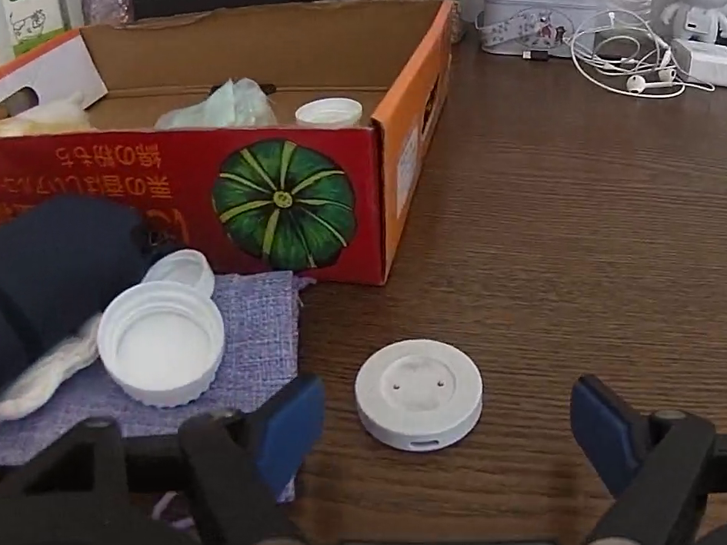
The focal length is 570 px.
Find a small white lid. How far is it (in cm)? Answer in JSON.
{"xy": [416, 391], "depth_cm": 17.7}
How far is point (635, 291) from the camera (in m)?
0.230
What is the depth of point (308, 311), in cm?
21.9
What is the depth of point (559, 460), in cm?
16.5
